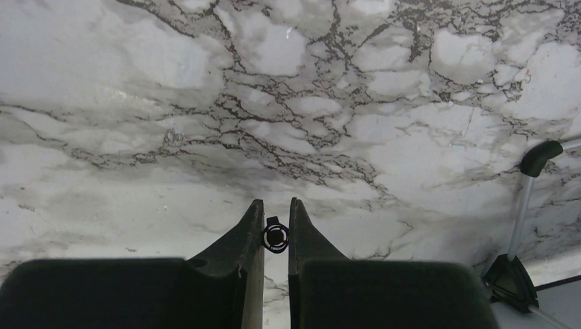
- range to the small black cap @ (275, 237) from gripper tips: 17 millimeters.
